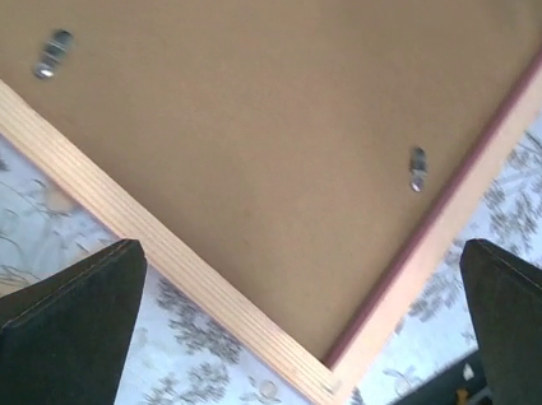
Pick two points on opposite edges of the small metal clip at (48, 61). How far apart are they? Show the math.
Real span ≈ 2.4 cm
Edge pixels: (39, 78), (66, 31)
Apparent span = √((66 - 39)² + (78 - 31)²) = 54 px
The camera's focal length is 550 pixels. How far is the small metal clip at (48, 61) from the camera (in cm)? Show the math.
Depth = focal length · real span / apparent span = 550 · 2.4 / 54 = 24.4 cm
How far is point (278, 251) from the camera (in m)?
0.259
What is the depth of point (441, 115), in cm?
30.3
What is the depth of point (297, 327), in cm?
25.8
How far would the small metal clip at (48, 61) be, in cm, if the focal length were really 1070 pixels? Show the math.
Depth = focal length · real span / apparent span = 1070 · 2.4 / 54 = 47.6 cm
